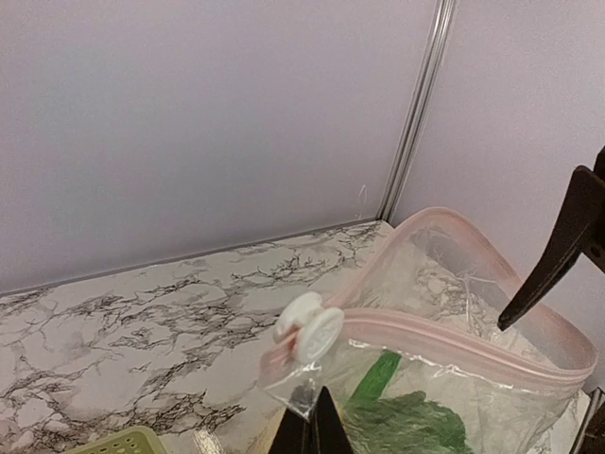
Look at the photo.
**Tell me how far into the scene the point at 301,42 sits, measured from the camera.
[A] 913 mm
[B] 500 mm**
B

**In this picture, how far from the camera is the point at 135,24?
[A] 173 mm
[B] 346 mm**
B

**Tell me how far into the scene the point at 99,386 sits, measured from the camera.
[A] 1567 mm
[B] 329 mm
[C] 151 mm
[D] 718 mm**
B

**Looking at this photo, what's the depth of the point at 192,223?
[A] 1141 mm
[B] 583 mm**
B

